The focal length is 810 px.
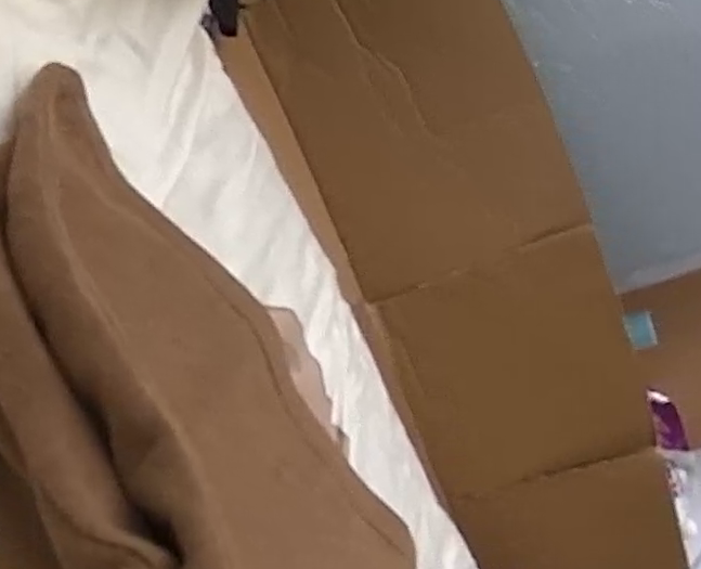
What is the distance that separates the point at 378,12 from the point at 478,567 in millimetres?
510

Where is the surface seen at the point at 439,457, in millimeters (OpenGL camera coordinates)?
(87, -163, -760)

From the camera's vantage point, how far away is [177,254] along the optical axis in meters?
0.39

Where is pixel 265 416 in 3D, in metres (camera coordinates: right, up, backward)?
(-0.046, -0.071, -0.430)

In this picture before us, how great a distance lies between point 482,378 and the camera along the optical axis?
0.74 meters

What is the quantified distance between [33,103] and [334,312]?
1.061ft

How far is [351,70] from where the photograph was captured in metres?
0.71

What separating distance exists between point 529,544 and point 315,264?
36.9 cm

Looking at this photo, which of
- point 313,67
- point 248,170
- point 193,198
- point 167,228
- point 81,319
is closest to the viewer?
point 81,319

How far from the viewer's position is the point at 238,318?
0.41 meters

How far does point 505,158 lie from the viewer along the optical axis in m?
0.70

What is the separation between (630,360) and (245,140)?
396mm

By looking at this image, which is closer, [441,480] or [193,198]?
[193,198]

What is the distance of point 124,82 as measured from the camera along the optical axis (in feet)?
1.36

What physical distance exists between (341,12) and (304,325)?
0.32 meters

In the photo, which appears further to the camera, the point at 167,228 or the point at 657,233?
the point at 657,233

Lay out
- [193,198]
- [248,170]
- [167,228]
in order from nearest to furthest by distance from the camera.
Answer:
[167,228] → [193,198] → [248,170]

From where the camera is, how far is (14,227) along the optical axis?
21.6 centimetres

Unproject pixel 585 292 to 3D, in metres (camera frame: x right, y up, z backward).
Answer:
(0.211, 0.000, -0.704)

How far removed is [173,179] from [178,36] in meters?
0.10

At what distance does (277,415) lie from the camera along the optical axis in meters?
0.44

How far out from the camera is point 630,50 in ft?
2.21

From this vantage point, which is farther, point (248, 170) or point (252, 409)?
point (248, 170)
